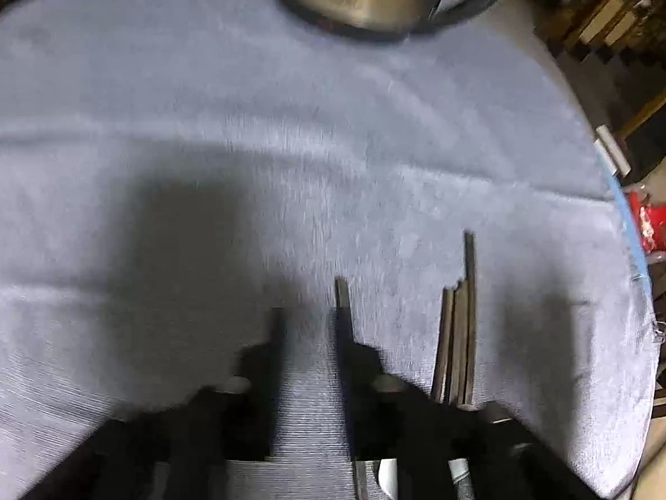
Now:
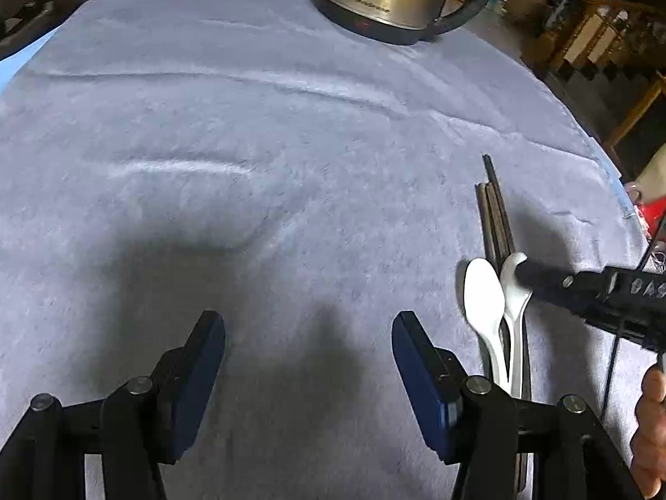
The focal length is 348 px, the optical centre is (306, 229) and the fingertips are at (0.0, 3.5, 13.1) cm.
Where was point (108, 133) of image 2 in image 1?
[0, 236]
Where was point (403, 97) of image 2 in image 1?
[364, 144]
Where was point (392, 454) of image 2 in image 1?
out of view
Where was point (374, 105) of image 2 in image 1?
[315, 164]
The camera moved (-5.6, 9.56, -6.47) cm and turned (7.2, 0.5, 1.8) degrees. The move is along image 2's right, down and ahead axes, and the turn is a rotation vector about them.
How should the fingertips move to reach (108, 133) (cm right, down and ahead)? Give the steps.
Match in image 1: (0, 236)
Lens distortion: too large to triangulate
Depth by eye ~ 20.4 cm
Right of the camera ~ -13.5 cm
Down from the camera ~ -6.5 cm
Offset = (right, down, depth) - fingertips = (-13.5, -6.5, 20.4) - (0.0, 3.5, 13.1) = (-13.5, -10.0, 7.3) cm
Is that point where the fingertips would close? no
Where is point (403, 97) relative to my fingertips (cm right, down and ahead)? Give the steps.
Match in image 1: (364, 144)
Lens distortion: too large to triangulate
Depth by eye ~ 30.8 cm
Right of the camera ~ 9.4 cm
Down from the camera ~ -12.6 cm
Offset = (right, down, depth) - fingertips = (9.4, -12.6, 30.8) - (0.0, 3.5, 13.1) = (9.4, -16.1, 17.7) cm
Is that point where the fingertips would close? no
